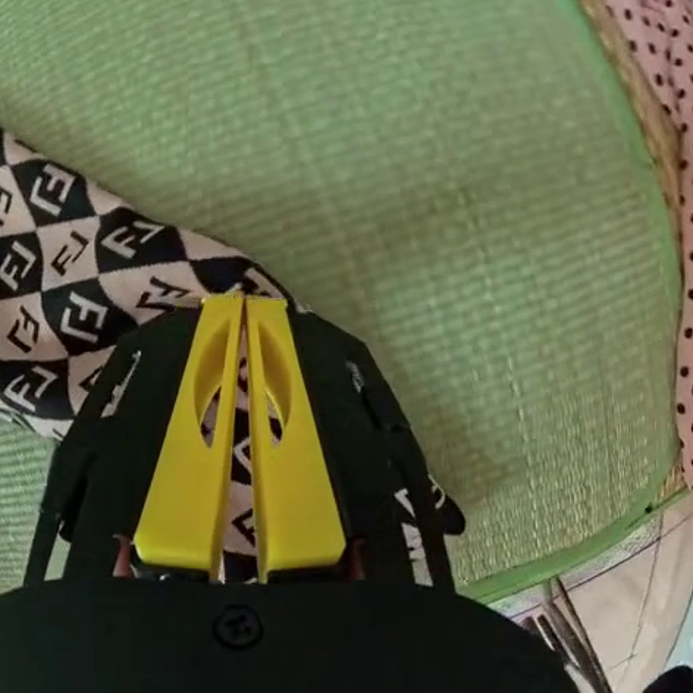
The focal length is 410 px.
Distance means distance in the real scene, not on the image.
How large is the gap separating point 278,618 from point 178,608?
0.043 feet

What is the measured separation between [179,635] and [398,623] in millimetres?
29

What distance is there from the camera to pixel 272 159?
152 millimetres

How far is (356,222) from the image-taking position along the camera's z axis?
0.158m

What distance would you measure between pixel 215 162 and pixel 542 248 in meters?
0.142

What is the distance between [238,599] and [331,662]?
1.5 centimetres

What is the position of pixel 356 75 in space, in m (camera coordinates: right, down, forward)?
(0.010, -0.113, 0.154)

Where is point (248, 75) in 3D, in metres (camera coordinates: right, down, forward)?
(-0.036, -0.114, 0.148)

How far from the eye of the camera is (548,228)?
0.168 metres

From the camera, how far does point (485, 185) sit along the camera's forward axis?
16.2 cm

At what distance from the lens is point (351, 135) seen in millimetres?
155

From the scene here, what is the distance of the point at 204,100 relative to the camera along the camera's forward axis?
147 millimetres

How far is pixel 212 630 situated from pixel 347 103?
176 mm

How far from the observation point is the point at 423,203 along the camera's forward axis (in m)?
0.160

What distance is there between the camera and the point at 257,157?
0.151 metres

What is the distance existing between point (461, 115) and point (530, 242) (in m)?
0.060

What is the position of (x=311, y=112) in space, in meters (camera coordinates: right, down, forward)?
(-0.010, -0.095, 0.152)

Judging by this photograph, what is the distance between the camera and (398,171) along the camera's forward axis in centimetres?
15.7
